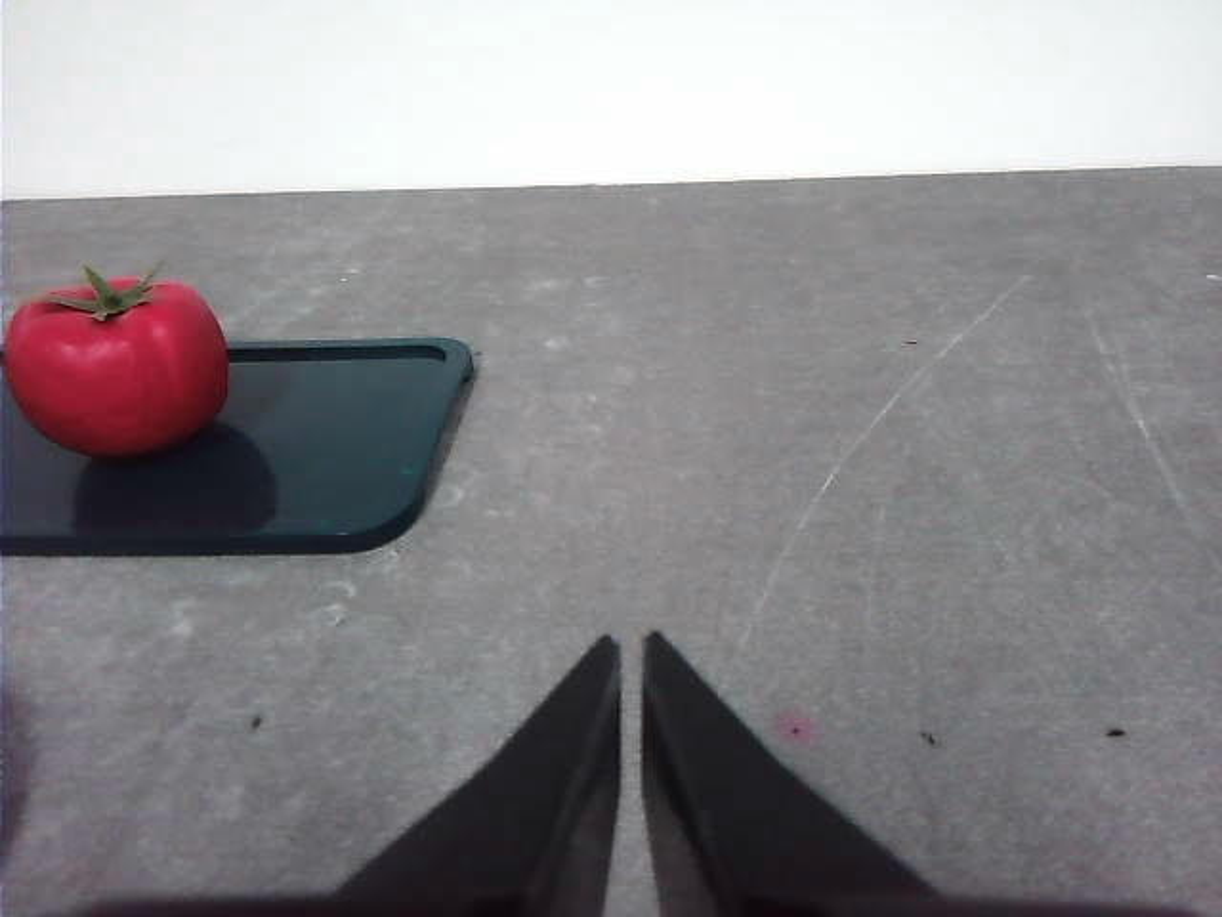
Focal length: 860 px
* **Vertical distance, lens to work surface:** 20.6 cm
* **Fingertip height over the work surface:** 11.2 cm
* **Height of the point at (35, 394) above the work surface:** 4.5 cm
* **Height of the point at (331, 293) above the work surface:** 0.0 cm
